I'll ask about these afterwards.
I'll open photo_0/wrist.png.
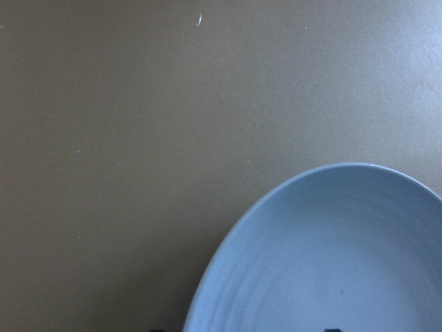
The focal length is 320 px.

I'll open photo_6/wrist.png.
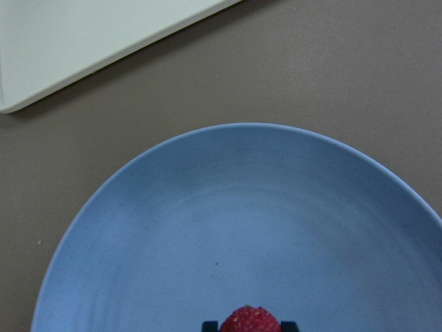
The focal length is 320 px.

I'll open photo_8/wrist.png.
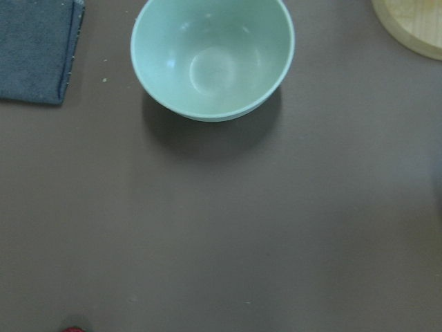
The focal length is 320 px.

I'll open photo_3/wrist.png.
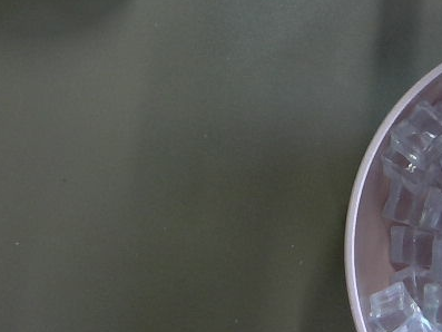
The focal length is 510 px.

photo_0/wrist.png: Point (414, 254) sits 20.7 cm from the camera.
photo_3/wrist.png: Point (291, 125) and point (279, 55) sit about 4.6 cm from each other.
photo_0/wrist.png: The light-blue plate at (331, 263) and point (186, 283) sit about 8.7 cm from each other.
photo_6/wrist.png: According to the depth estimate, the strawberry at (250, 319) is 12.8 cm from the camera.
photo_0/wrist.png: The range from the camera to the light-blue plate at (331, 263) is 19.1 cm.
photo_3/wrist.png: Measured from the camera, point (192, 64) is 32.5 cm away.
